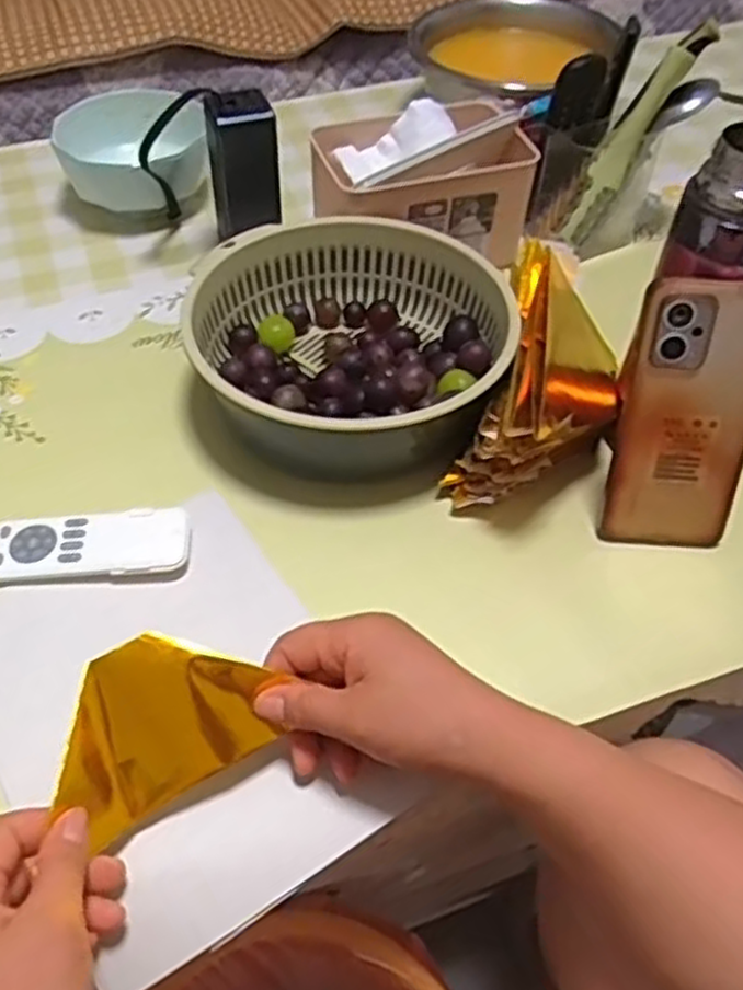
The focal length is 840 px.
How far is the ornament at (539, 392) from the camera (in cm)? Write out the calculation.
Edges: (548, 241), (455, 513)
Real size ~ 19.2 cm
Size in pixels = sqrt((548 - 455)**2 + (513 - 241)**2) = 287 px
Distance = focal length * real size / size in pixels = 840 * 19.2 / 287 = 56.2 cm
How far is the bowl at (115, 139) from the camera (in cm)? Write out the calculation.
Edges: (51, 146), (207, 146)
Real size ~ 14.3 cm
Size in pixels = 207 - 51 = 156 px
Distance = focal length * real size / size in pixels = 840 * 14.3 / 156 = 77.0 cm
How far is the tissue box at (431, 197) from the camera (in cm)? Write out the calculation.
Edges: (311, 184), (533, 184)
Real size ~ 18.6 cm
Size in pixels = 533 - 311 = 222 px
Distance = focal length * real size / size in pixels = 840 * 18.6 / 222 = 70.4 cm
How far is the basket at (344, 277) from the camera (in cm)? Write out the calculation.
Edges: (182, 338), (518, 338)
Real size ~ 24.3 cm
Size in pixels = 518 - 182 = 336 px
Distance = focal length * real size / size in pixels = 840 * 24.3 / 336 = 60.8 cm
